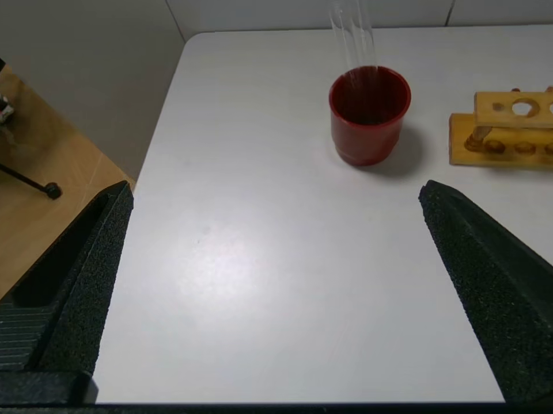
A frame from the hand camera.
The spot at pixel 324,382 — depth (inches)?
Roughly 14.8 inches
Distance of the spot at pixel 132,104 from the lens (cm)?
Roughly 83.0 centimeters
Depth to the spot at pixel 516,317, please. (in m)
Roughly 0.083 meters
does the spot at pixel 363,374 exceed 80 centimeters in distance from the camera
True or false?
False
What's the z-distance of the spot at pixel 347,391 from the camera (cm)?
Roughly 36.9 centimeters
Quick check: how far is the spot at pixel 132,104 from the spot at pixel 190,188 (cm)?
Roughly 45.8 centimeters
